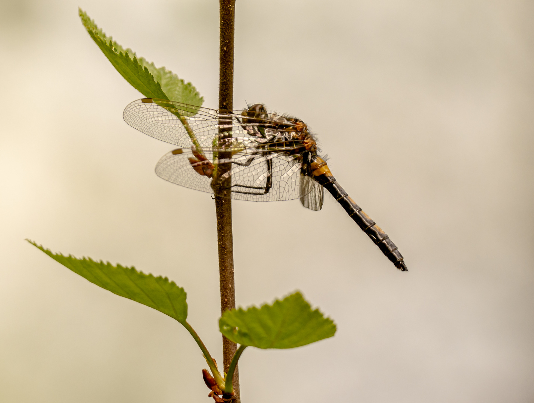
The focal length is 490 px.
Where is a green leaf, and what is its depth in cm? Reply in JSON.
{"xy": [129, 284], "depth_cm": 7.0}
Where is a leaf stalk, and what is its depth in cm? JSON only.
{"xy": [232, 369], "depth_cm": 7.3}
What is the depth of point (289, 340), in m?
0.063
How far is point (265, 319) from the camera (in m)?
0.061
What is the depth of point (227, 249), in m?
0.085
